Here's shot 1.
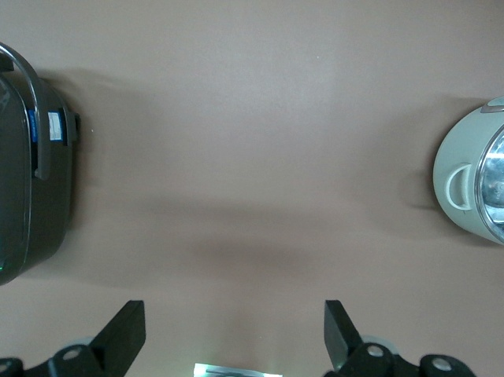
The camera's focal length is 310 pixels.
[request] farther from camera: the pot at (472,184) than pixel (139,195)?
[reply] No
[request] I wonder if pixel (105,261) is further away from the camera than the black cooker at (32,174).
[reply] Yes
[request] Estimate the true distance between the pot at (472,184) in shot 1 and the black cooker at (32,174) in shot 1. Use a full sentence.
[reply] The real-world distance between the pot at (472,184) in shot 1 and the black cooker at (32,174) in shot 1 is approximately 65.7cm.
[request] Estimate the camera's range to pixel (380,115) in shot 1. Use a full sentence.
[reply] Along the camera's viewing axis, pixel (380,115) in shot 1 is 56.1cm out.
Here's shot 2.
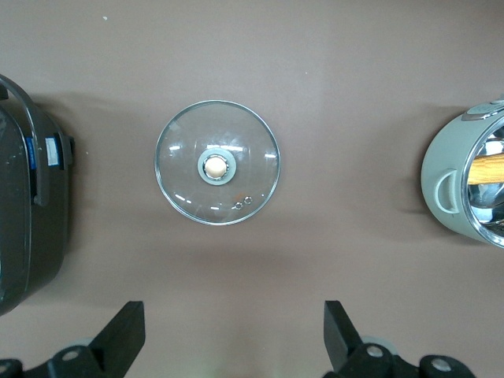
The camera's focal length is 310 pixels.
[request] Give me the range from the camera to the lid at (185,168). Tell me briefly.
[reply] The lid at (185,168) lies at roughly 59.0cm from the camera.
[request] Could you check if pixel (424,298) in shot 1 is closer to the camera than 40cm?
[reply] No
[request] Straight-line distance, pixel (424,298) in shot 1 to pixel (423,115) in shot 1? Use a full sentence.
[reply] A straight line from pixel (424,298) in shot 1 to pixel (423,115) in shot 1 would be 36.8cm long.
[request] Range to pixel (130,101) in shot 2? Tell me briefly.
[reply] The depth of pixel (130,101) in shot 2 is 56.7cm.
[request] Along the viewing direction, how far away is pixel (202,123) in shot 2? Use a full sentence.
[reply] The estimated depth of pixel (202,123) in shot 2 from the camera is 57.8cm.
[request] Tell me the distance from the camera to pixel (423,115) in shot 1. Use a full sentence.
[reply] From where the picture was taken, pixel (423,115) in shot 1 is about 56.0cm away.
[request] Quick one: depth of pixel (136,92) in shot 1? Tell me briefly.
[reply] Pixel (136,92) in shot 1 appears at a camera distance of 56.2cm.
